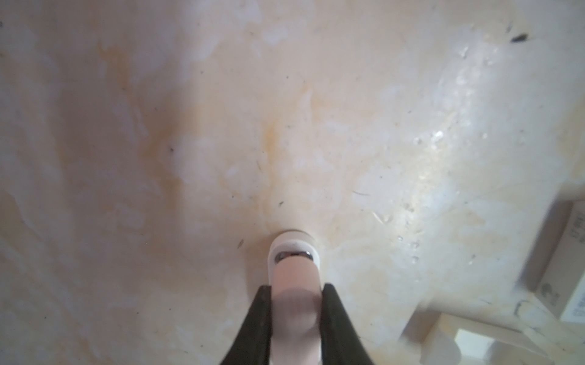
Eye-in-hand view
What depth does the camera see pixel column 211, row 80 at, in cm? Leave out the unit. 7.8
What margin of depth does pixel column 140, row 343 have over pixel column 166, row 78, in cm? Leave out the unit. 5.9
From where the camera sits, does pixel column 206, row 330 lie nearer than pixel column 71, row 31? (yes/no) no
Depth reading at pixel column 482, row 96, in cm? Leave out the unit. 7.6
